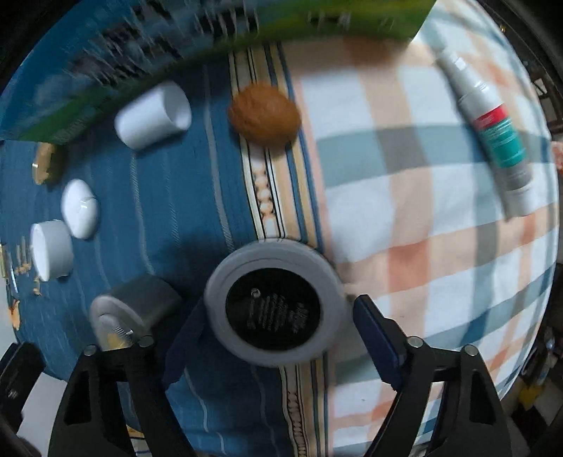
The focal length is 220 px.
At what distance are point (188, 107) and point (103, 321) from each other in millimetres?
150

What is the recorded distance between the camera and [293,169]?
0.12 meters

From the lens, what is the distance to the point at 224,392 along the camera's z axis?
156mm

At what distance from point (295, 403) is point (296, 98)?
23.3 cm

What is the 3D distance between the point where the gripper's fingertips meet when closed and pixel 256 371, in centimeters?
7.5

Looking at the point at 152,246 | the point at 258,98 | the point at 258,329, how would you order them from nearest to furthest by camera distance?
1. the point at 258,98
2. the point at 258,329
3. the point at 152,246

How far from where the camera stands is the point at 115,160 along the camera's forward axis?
139mm

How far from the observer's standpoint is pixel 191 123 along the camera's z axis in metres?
0.13

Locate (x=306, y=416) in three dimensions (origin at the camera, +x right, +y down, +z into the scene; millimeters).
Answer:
(25, 165, 149)

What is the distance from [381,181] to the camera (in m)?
0.12

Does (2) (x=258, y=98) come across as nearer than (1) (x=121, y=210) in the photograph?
Yes

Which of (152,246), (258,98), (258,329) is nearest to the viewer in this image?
(258,98)

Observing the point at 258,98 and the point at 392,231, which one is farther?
the point at 392,231

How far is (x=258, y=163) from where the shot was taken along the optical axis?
0.13 metres

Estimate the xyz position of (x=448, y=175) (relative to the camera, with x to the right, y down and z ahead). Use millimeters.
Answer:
(114, -43, 110)

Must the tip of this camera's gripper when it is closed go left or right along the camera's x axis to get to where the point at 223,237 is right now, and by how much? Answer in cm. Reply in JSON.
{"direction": "left", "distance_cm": 3.7}

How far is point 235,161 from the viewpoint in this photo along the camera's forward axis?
0.13 m

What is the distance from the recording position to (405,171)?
114 mm

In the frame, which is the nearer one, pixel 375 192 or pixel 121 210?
pixel 375 192

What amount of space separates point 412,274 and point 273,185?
0.11m

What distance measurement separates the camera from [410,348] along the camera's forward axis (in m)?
0.07

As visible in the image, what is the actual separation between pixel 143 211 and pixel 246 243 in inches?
3.44

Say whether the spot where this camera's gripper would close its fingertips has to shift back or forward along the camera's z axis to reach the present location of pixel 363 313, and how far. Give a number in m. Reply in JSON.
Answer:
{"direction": "back", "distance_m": 0.031}

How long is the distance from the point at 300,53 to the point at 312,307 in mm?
164

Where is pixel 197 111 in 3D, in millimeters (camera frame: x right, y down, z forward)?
(-58, -88, 125)

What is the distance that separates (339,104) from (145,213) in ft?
0.51

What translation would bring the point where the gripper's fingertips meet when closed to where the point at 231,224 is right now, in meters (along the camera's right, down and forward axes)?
(-0.032, -0.045, 0.005)
